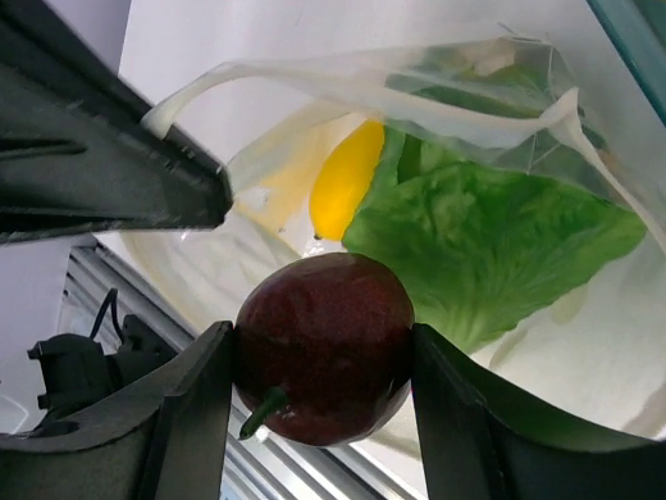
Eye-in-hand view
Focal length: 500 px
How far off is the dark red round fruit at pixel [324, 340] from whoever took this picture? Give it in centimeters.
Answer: 12.7 centimetres.
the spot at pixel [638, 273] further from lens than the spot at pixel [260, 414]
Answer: yes
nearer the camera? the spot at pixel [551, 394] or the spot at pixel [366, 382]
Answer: The spot at pixel [366, 382] is nearer.
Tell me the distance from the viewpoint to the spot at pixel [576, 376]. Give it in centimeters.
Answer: Its depth is about 29.0 centimetres.
